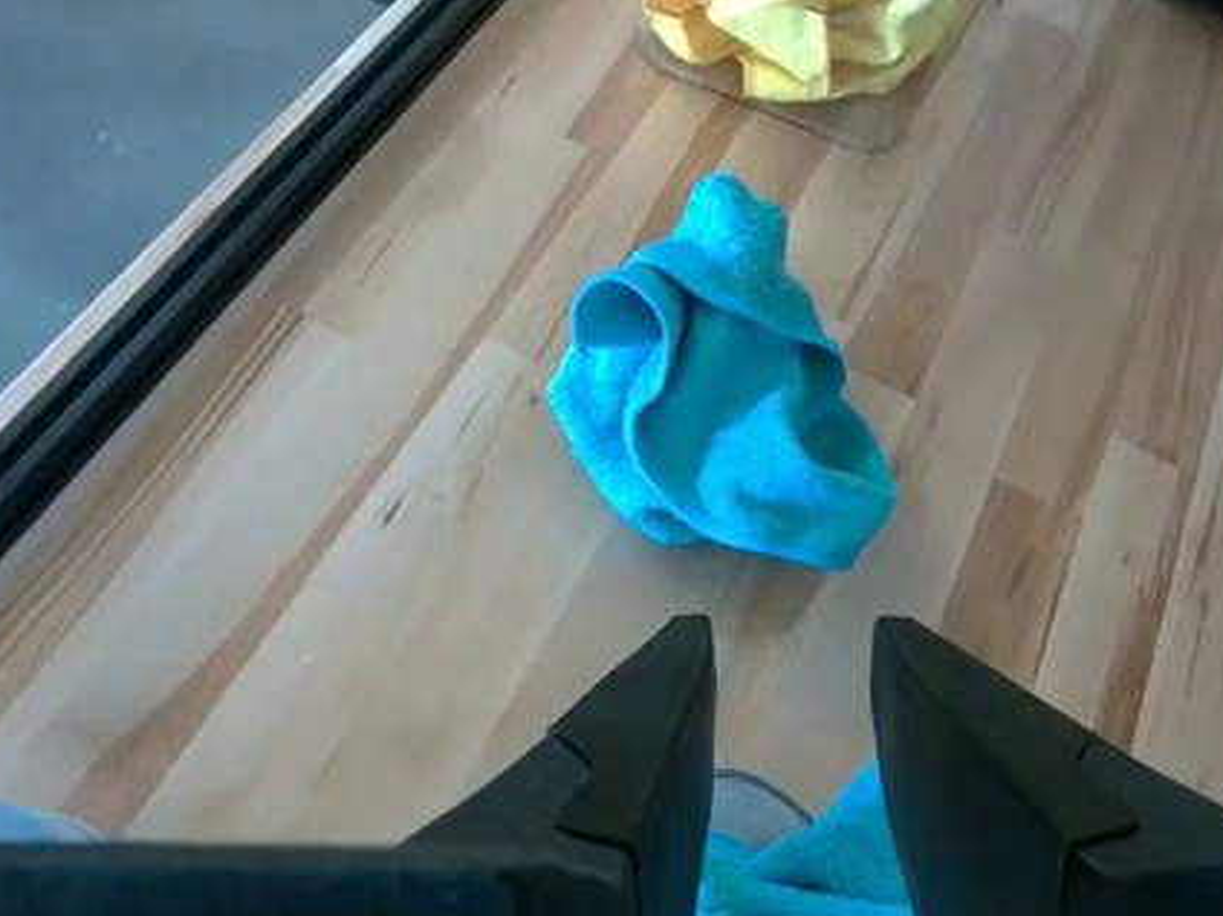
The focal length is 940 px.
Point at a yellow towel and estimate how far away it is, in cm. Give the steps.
Position in the image: (831, 33)
Opposite edges: (660, 37), (941, 37)
Size in pixels = 941 - 660 = 281 px
True size: about 13.9 cm
Distance from the camera = focal length * true size / size in pixels = 940 * 13.9 / 281 = 46.5 cm
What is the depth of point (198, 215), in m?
0.39
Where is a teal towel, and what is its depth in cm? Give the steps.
Position in the image: (706, 420)
Opposite edges: (577, 454), (836, 346)
Size in pixels = sqrt((836 - 577)^2 + (454 - 346)^2) = 281 px
True size: about 11.0 cm
Distance from the camera = focal length * true size / size in pixels = 940 * 11.0 / 281 = 36.8 cm
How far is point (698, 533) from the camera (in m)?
0.36
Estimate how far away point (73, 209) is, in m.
1.38
